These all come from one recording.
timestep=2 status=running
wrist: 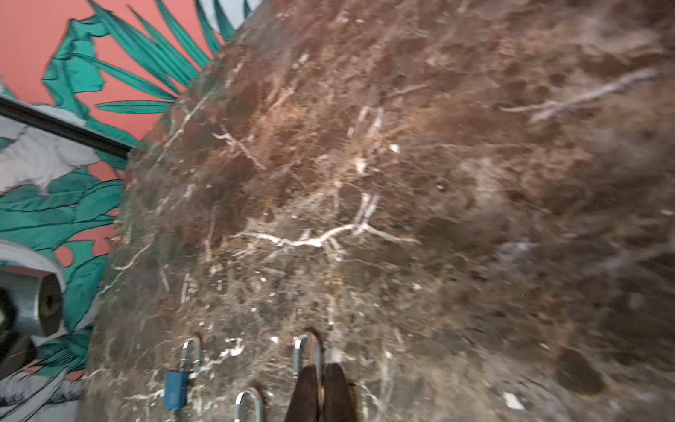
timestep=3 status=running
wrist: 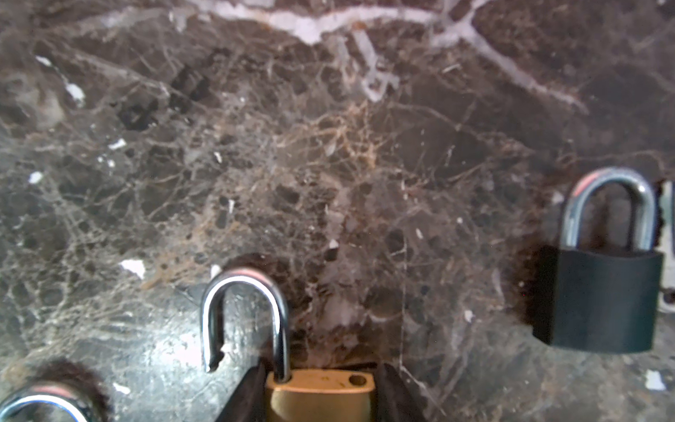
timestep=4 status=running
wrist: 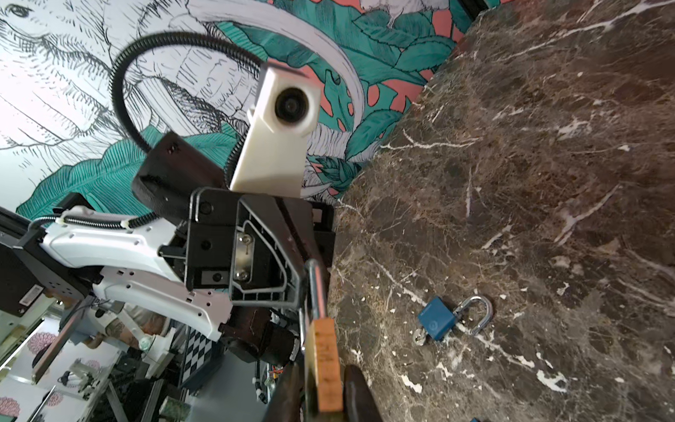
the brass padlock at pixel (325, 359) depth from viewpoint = 8.4 cm
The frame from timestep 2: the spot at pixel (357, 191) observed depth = 23.4 cm
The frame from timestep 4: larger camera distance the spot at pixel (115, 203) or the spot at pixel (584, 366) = the spot at pixel (115, 203)
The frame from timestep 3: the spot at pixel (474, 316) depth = 9.8 cm
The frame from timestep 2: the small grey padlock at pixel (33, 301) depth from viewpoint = 13.2 cm
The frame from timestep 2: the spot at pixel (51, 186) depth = 63.4 cm
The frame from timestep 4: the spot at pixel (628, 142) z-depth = 30.2 cm
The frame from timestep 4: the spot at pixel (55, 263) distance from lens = 33.8 cm
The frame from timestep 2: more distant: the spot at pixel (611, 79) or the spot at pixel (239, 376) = the spot at pixel (239, 376)
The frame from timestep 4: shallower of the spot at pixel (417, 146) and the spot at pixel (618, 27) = the spot at pixel (618, 27)
